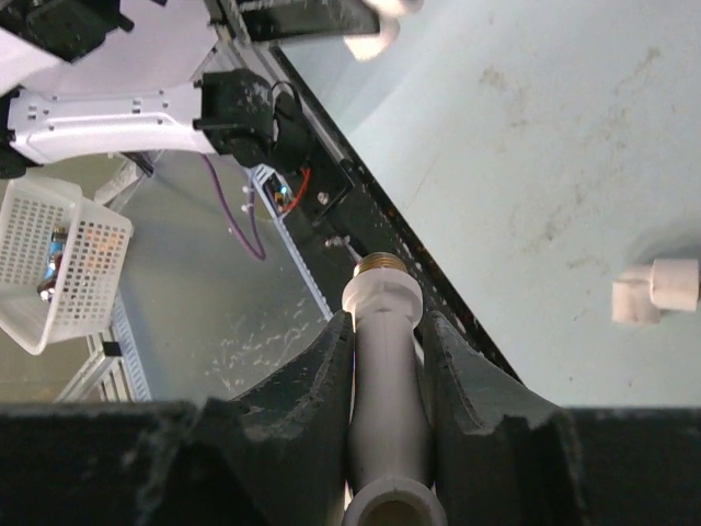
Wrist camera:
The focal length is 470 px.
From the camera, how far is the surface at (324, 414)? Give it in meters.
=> 0.085 meters
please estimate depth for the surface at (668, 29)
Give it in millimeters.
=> 377 millimeters
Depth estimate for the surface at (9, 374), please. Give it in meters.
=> 1.471 meters
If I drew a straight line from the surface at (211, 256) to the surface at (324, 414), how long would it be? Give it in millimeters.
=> 645 millimeters
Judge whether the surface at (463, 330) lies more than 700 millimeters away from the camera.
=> Nope
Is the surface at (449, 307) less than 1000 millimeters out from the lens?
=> Yep
